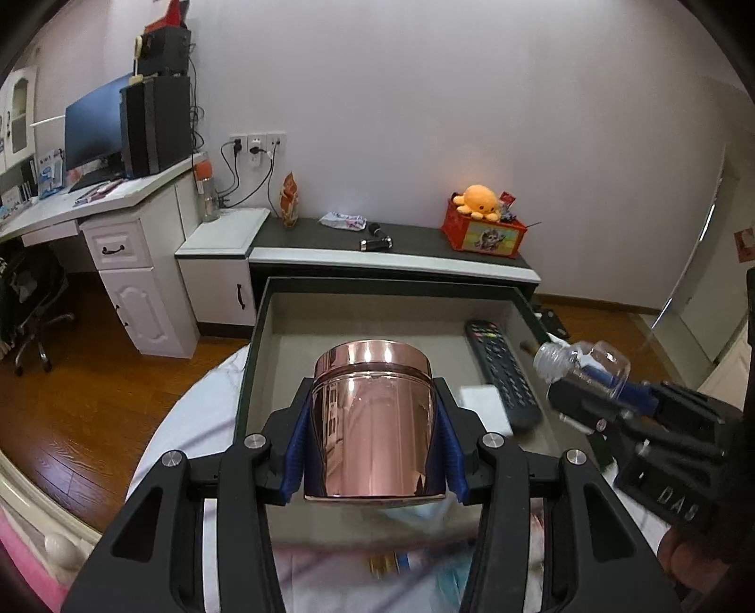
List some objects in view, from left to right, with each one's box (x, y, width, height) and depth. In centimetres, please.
- water bottle: [194, 160, 25, 62]; 102.2 cm
- gray storage box: [235, 278, 355, 273]; 30.2 cm
- red box: [441, 199, 86, 59]; 112.7 cm
- orange octopus plush: [453, 185, 48, 37]; 105.1 cm
- small white box: [459, 385, 54, 52]; 22.9 cm
- black remote control: [465, 320, 77, 112]; 27.3 cm

